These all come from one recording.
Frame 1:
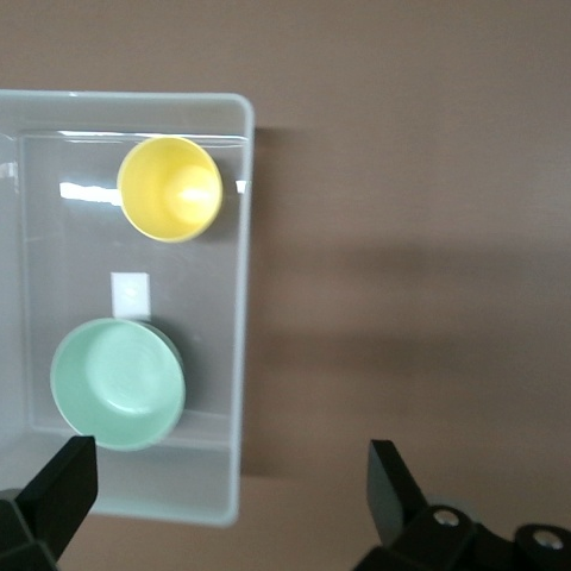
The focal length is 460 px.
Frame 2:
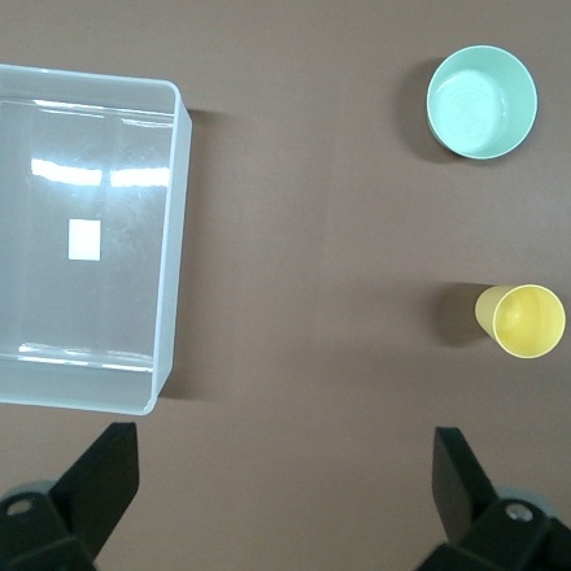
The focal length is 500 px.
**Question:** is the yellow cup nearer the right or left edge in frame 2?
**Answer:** right

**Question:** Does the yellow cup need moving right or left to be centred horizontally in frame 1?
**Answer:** right

